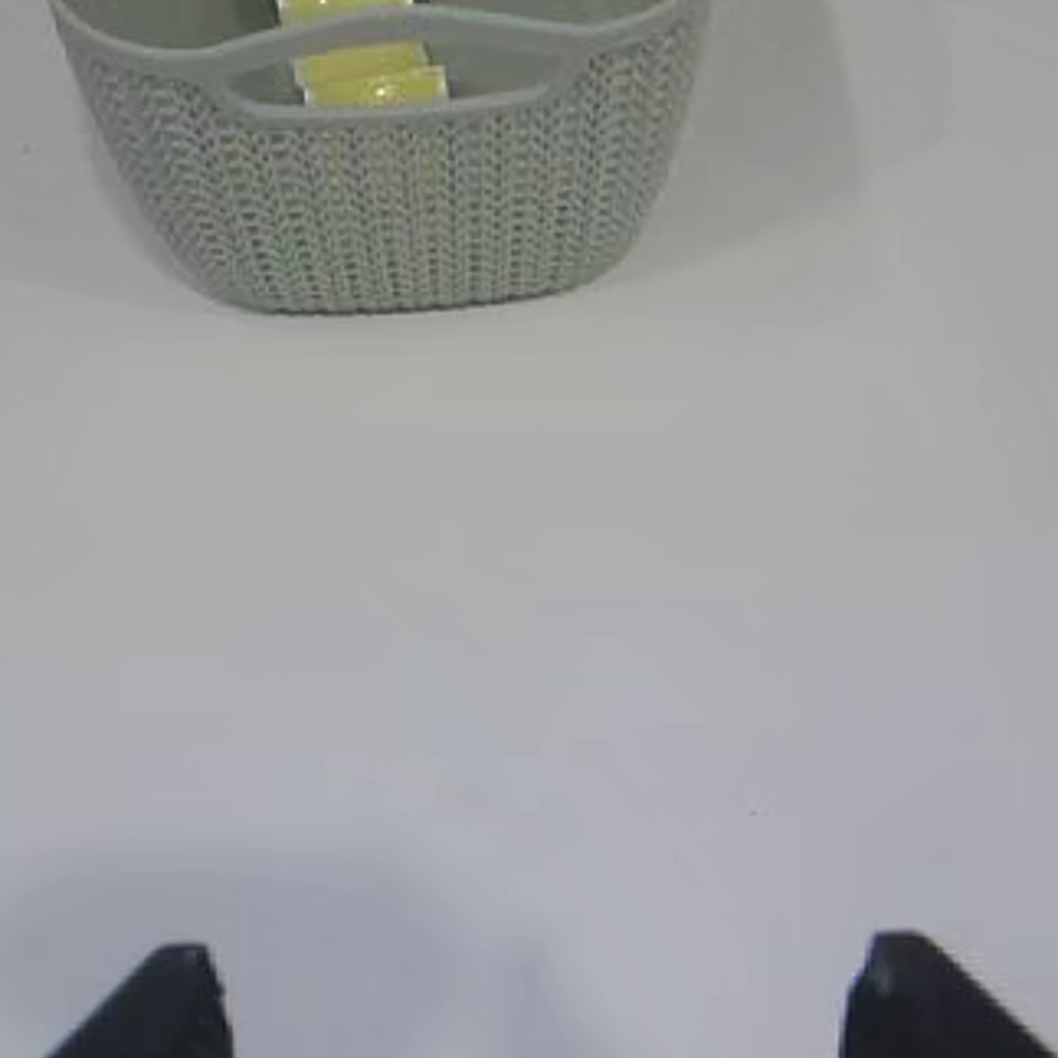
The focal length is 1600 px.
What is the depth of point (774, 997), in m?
0.322
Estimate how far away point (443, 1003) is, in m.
0.322
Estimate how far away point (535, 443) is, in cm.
39.6
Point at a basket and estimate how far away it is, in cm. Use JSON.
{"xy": [506, 188], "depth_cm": 37.0}
